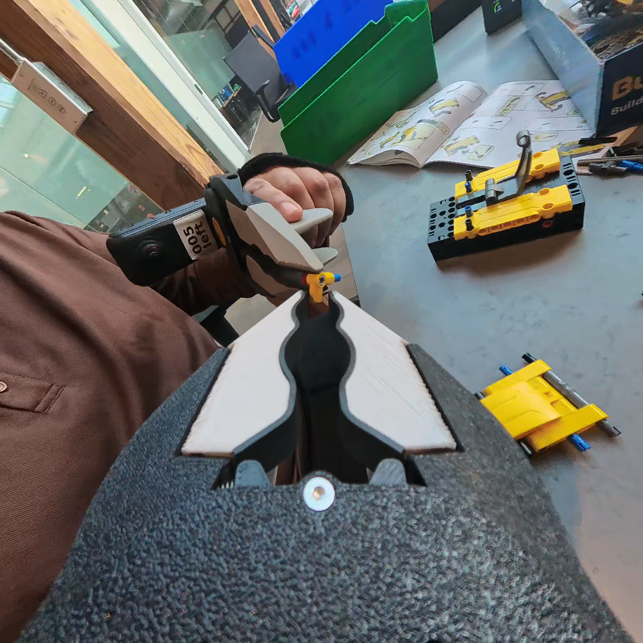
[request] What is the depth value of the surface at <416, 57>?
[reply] 442 millimeters
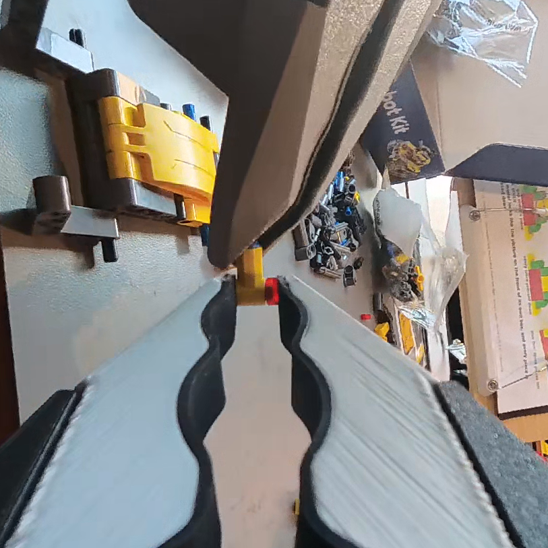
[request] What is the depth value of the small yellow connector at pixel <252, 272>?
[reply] 143 millimeters
